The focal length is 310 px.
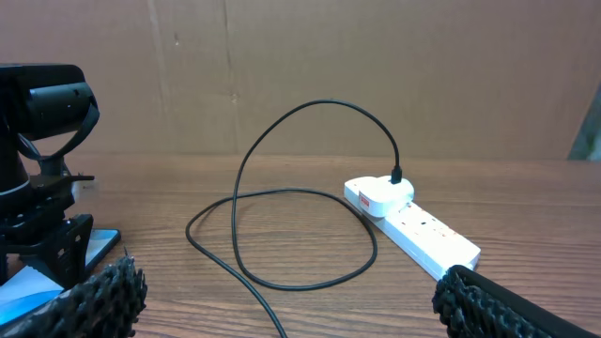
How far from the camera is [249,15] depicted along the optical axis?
54.0 cm

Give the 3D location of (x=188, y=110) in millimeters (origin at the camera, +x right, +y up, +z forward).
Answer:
(-223, 117, 621)

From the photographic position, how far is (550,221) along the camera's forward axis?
419 millimetres

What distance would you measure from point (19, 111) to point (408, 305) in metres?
0.38

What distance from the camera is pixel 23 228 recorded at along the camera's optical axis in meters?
0.25

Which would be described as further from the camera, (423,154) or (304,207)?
(423,154)

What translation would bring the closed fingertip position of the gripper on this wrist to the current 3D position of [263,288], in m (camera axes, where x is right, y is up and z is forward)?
(-0.036, -0.093, 0.227)

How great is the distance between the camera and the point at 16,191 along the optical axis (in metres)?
0.25

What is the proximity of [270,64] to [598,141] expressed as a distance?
2.114 ft

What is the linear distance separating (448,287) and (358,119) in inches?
20.84

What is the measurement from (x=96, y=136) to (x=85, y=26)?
0.730 feet

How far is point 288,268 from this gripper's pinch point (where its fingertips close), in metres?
0.27

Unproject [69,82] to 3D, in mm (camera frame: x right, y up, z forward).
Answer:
(-213, 80, 282)

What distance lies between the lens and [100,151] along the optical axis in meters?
0.67

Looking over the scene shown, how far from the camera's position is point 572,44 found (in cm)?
51.6

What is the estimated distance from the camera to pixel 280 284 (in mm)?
328

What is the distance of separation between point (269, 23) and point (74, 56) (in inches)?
15.55

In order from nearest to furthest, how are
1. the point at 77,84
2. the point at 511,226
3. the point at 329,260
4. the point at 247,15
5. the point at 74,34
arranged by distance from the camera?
the point at 77,84 < the point at 329,260 < the point at 511,226 < the point at 247,15 < the point at 74,34

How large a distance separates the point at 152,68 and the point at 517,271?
26.12 inches

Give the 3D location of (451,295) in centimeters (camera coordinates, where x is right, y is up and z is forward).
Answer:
(4.7, -3.9, 9.2)

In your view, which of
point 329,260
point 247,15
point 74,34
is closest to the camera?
point 329,260

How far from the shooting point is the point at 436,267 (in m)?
0.32

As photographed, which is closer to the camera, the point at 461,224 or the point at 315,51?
the point at 461,224

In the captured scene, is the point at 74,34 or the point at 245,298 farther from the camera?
the point at 74,34

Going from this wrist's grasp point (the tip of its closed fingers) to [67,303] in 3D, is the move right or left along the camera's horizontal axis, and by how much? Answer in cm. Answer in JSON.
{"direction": "left", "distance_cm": 5.0}

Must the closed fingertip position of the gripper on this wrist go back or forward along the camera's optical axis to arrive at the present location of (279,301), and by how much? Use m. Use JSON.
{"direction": "forward", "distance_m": 0.212}

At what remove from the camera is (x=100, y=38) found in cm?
57.5
